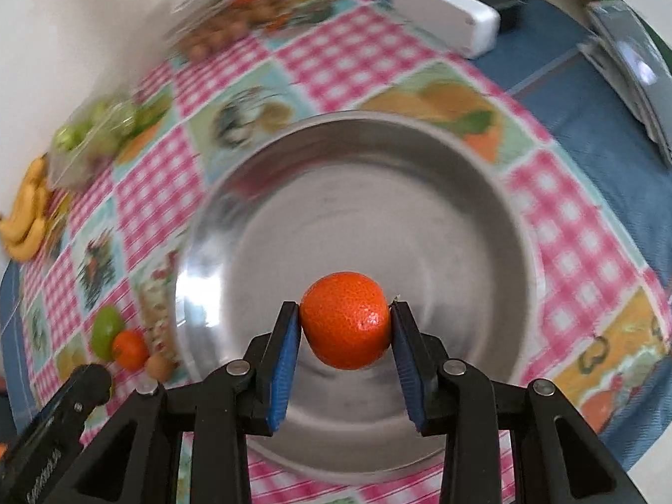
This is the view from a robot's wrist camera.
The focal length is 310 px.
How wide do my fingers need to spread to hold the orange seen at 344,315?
0.033 m
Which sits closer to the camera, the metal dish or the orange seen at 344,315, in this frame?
the orange
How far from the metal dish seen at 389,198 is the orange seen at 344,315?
0.115 m
